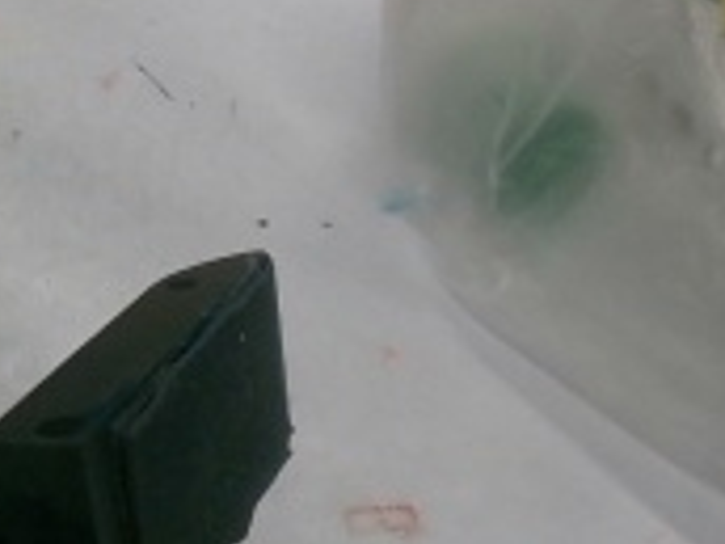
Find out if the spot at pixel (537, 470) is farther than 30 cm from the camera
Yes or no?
No
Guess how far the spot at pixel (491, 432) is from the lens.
The depth is 19.9 cm.
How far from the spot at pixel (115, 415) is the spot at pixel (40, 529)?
0.9 cm or so.
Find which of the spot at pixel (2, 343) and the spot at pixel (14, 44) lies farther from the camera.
Probably the spot at pixel (14, 44).
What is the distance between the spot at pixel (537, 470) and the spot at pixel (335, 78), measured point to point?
About 16.7 cm.
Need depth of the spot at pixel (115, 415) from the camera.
Estimated at 7.4 cm.
